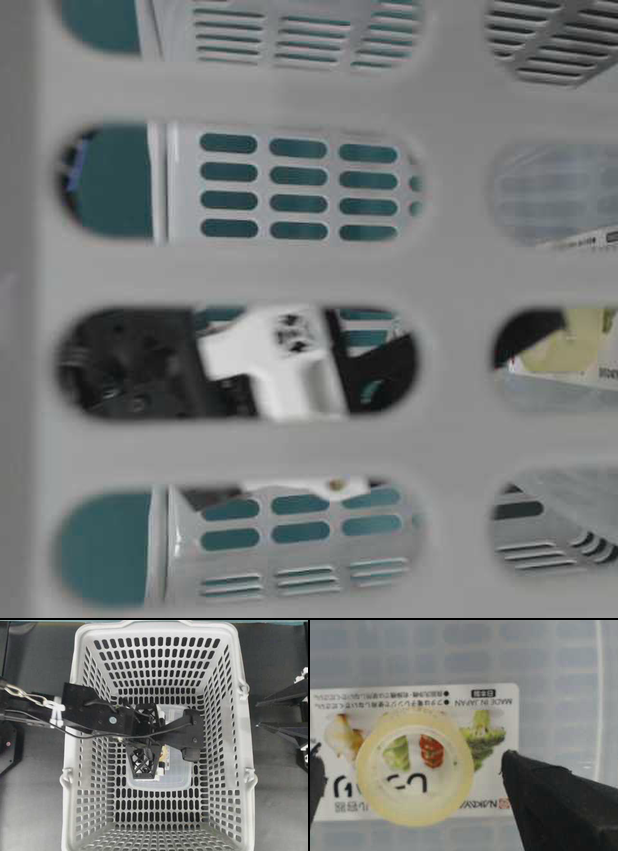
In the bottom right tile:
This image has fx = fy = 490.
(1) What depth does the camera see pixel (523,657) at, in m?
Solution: 0.183 m
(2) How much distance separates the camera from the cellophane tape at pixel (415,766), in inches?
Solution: 7.4 in
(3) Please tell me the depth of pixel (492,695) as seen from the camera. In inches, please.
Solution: 7.3 in
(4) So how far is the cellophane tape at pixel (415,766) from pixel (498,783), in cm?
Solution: 3.4 cm
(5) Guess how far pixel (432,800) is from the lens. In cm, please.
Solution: 18.8 cm
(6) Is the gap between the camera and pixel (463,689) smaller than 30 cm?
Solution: yes
